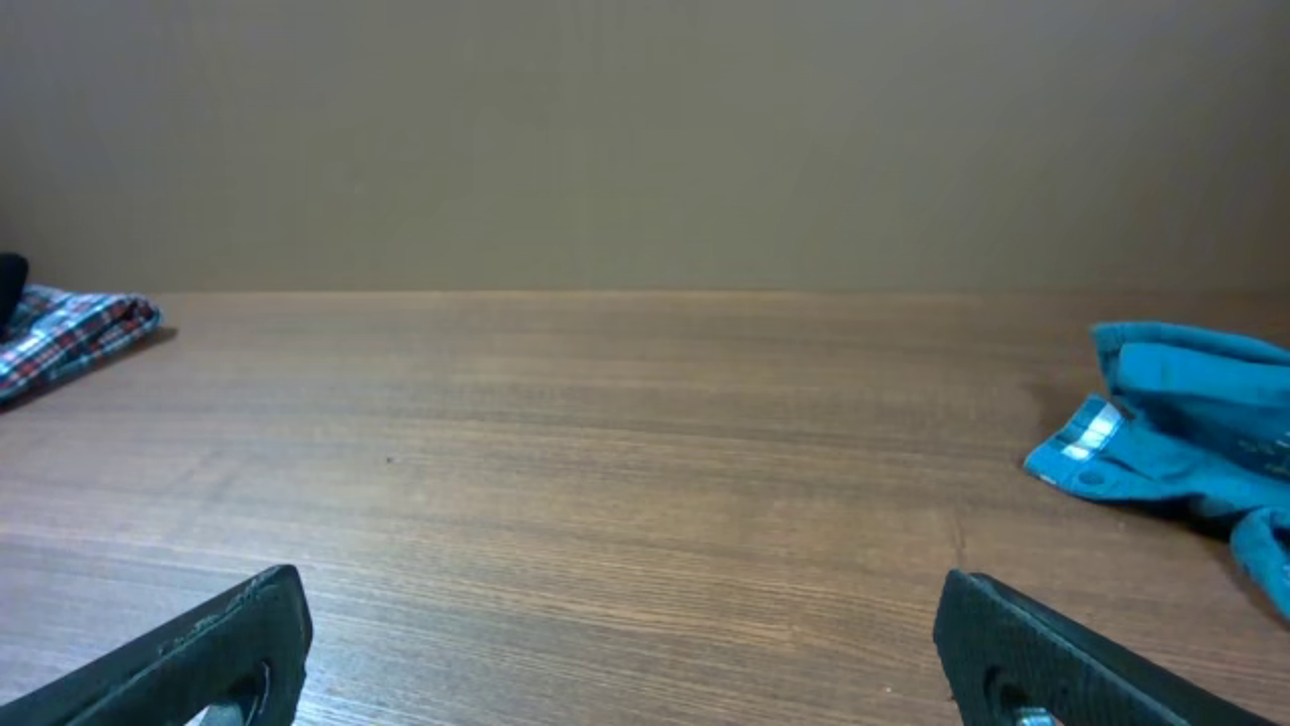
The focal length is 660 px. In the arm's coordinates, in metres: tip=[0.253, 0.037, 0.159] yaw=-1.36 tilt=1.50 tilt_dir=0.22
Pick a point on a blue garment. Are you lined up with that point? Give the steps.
Blue garment: at (1194, 450)
Spot straight below the gripper: below the picture
Gap right in the picture ≈ 0.275 m
Gap up in the picture ≈ 0.210 m
Picture right, in the arm's axes = (cos(yaw), sin(yaw)) = (cos(-1.36), sin(-1.36)) = (0.209, -0.978)
Picture up, in the arm's axes = (-sin(yaw), cos(yaw)) = (0.978, 0.209)
Move = gap right × picture right + gap up × picture up = 0.275 × (0.209, -0.978) + 0.210 × (0.978, 0.209) = (0.263, -0.225) m
Goal = tip + move = (0.253, 0.037) + (0.263, -0.225) = (0.516, -0.188) m
Distance to move = √(0.263² + (-0.225)²) = 0.346 m
Lined up (within 0.02 m)? 0.346 ≥ 0.02, so no
